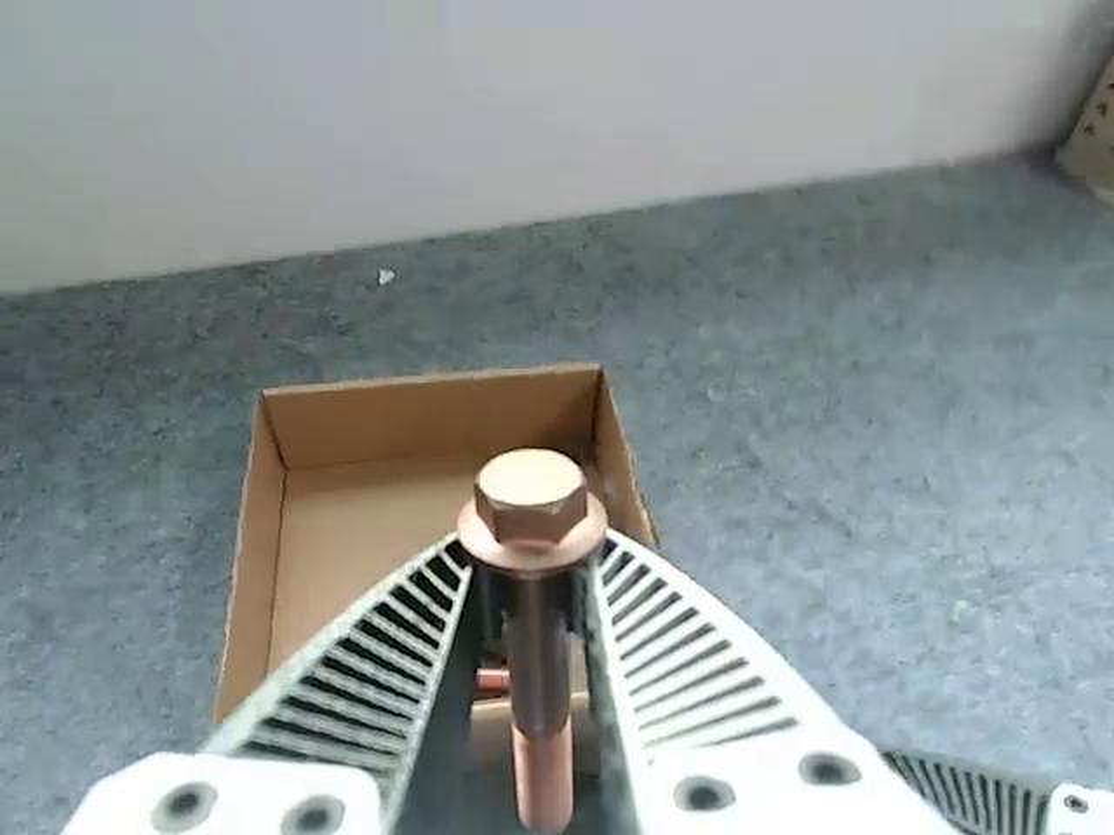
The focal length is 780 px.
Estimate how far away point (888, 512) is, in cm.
37.7
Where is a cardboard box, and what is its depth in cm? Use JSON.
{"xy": [361, 468], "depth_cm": 37.5}
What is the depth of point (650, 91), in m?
0.459
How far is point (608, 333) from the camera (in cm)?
44.6
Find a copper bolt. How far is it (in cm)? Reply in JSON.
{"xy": [531, 522], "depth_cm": 11.5}
